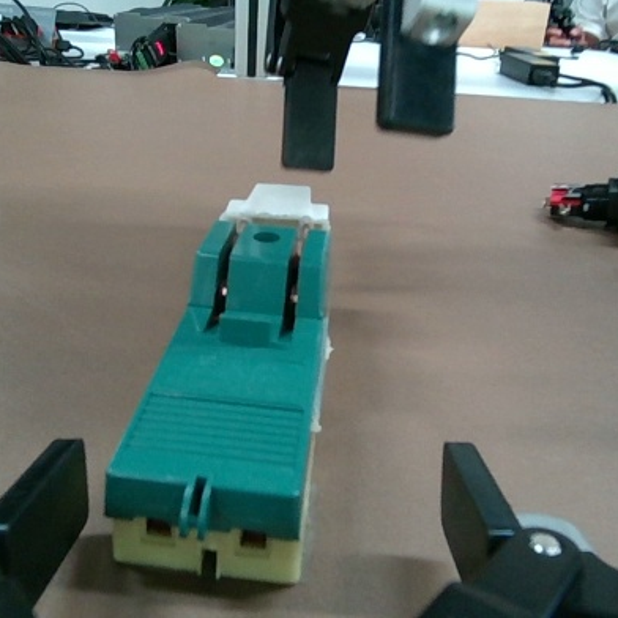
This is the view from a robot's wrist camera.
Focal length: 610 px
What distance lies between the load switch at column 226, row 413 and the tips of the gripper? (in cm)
Distance is 2.8 centimeters.
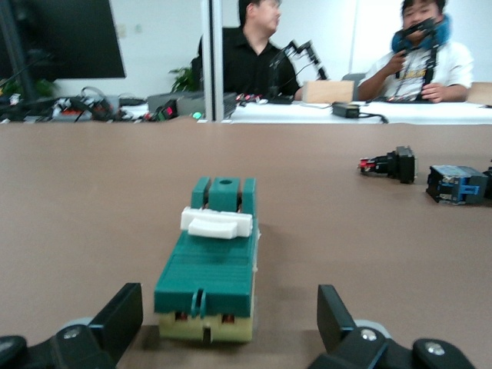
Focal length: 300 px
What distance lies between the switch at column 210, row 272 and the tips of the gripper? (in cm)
Distance is 3.3 centimeters.
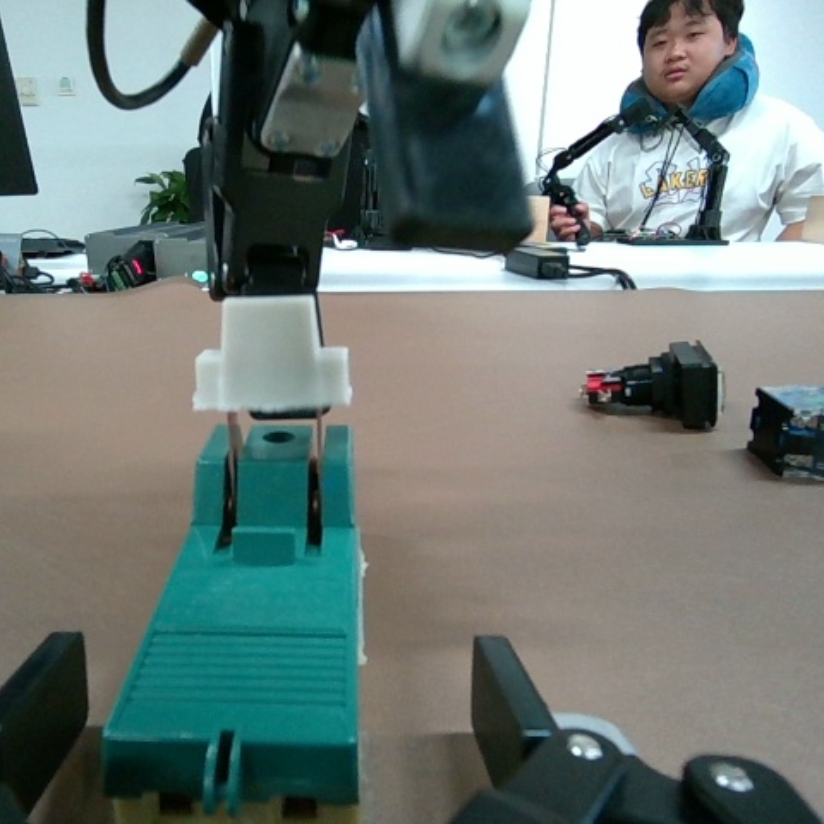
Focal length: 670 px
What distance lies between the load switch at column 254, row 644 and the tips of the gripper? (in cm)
Distance is 3.9 centimeters.
